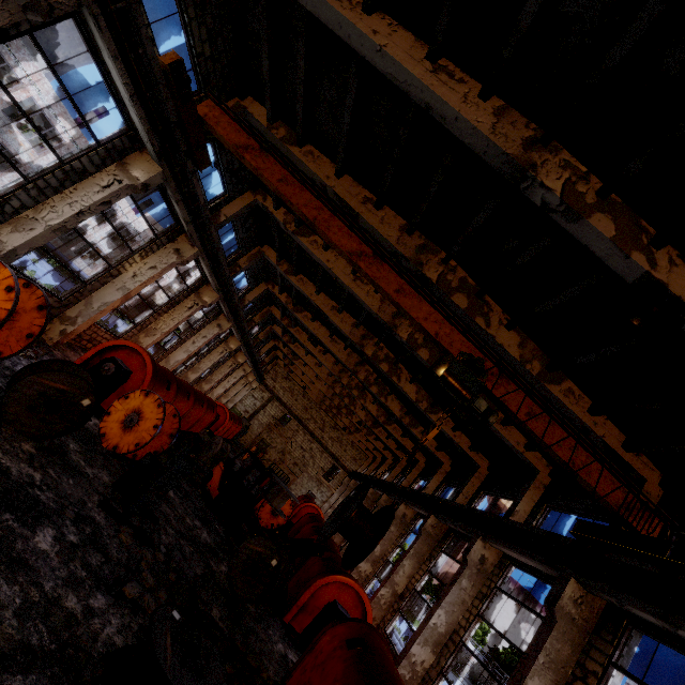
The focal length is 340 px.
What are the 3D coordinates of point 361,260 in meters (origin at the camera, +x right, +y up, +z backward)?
(0.51, 2.22, -9.30)

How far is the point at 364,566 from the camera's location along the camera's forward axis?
20016 mm

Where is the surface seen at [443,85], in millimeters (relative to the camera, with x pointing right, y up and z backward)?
(2003, 5097, -6781)

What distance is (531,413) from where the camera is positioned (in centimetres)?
870

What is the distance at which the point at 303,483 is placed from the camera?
4184cm

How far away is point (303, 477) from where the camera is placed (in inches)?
1655

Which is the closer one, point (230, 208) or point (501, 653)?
point (230, 208)

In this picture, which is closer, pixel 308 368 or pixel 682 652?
pixel 682 652

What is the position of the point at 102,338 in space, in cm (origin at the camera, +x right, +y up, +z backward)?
(-1110, 17, -1583)

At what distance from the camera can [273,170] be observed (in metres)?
9.75

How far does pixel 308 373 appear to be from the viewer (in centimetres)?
3666

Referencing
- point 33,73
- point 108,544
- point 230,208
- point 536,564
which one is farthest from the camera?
point 33,73

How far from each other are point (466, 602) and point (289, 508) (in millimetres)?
9854

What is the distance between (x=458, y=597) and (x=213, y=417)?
1766 centimetres

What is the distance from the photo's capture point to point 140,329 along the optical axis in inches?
690

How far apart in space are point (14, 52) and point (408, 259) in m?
29.1

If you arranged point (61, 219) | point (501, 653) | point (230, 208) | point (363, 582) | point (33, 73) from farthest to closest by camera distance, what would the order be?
point (501, 653) > point (33, 73) > point (363, 582) > point (230, 208) > point (61, 219)

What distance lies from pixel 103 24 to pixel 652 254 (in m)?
11.6

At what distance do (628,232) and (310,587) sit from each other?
12480 mm

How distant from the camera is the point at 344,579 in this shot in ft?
36.3

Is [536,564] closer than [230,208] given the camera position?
Yes

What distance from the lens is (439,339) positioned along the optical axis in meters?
8.93

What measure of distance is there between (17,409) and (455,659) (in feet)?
46.7
